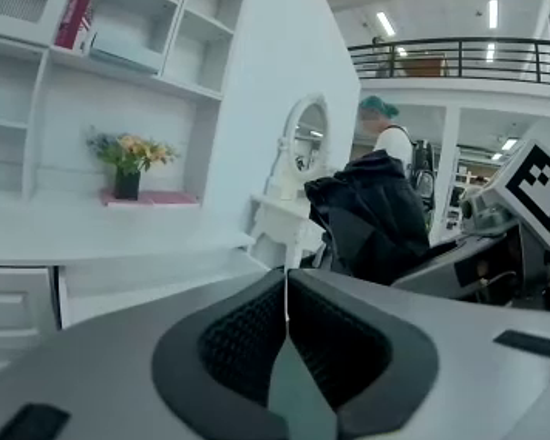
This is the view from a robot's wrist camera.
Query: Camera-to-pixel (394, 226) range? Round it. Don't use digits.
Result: seven inches
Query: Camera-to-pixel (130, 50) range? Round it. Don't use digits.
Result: twenty-one inches
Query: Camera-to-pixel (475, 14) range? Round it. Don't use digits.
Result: one hundred fifteen inches
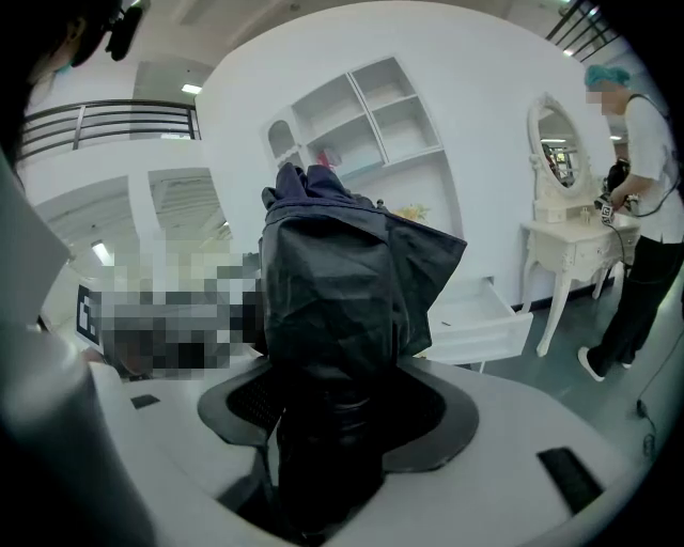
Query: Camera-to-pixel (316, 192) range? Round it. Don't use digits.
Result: four inches
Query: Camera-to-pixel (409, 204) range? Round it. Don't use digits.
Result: thirty-eight inches
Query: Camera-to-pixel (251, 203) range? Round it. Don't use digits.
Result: fifty-five inches
